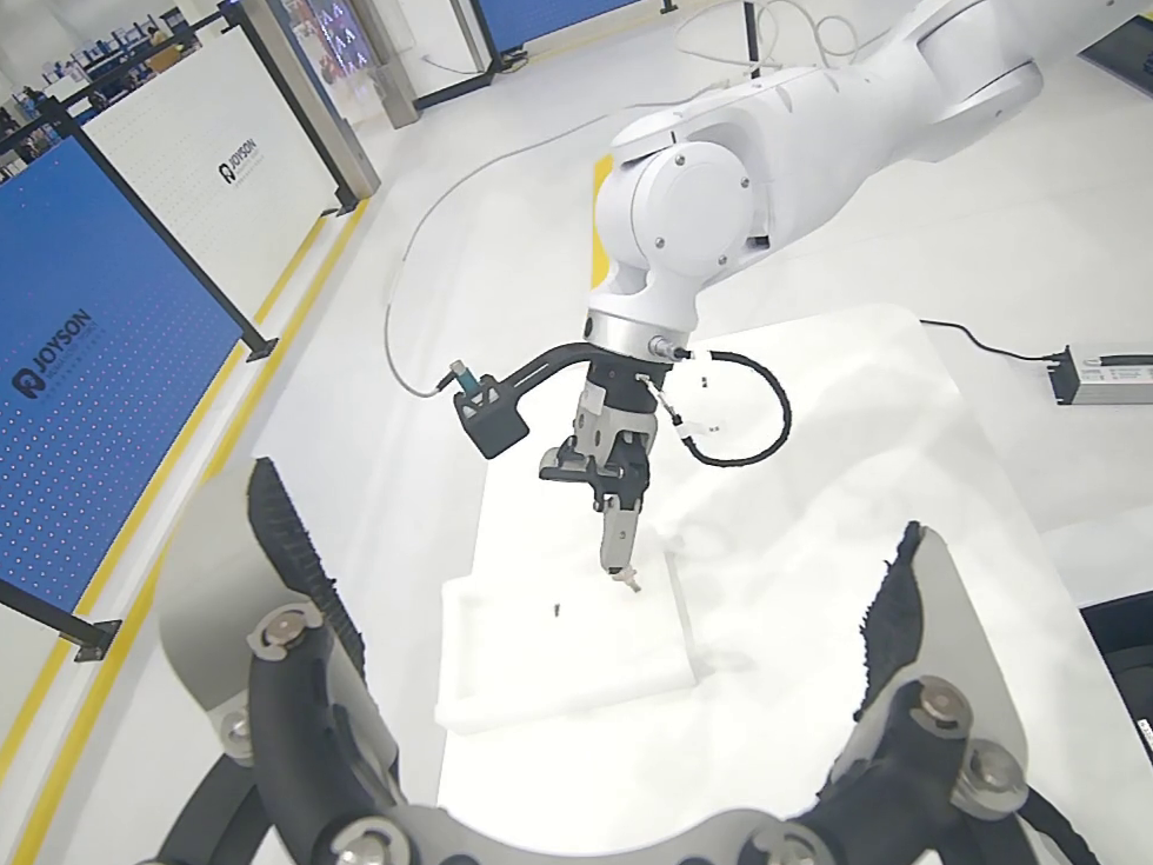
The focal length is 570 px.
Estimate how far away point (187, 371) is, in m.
2.314
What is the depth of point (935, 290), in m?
1.632
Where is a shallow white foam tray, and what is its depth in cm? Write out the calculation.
Position in the image: (561, 644)
Edges: (441, 661), (682, 607)
Size in pixels = √((682 − 441)² + (661 − 607)²) = 247 px
Physical size ≈ 25.6 cm
Distance = focal length × physical size ÷ size in pixels = 570 × 25.6 ÷ 247 = 59.1 cm
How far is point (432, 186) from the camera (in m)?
3.433
